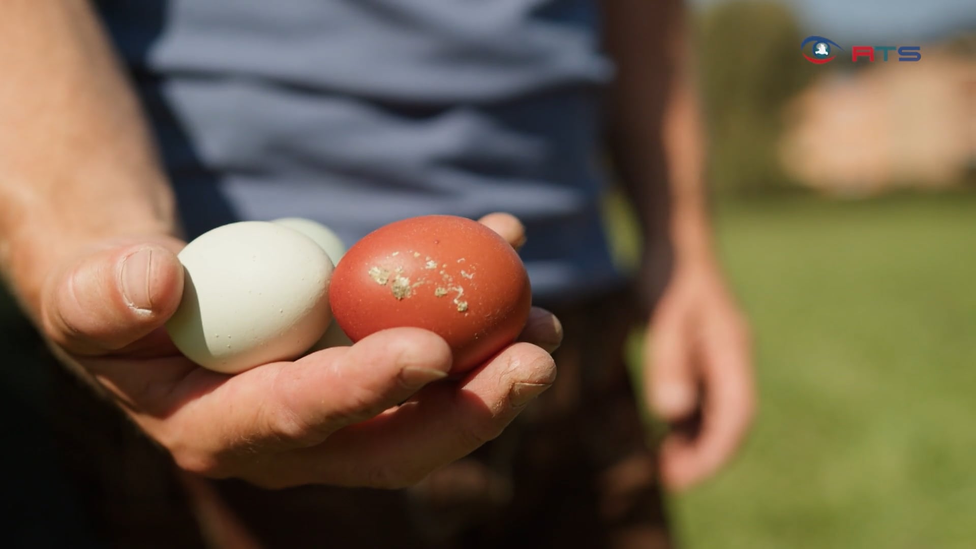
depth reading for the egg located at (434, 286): 36.5cm
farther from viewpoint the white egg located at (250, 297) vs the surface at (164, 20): The surface at (164, 20)
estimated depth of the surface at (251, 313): 37.2cm
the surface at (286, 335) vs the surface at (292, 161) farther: The surface at (292, 161)
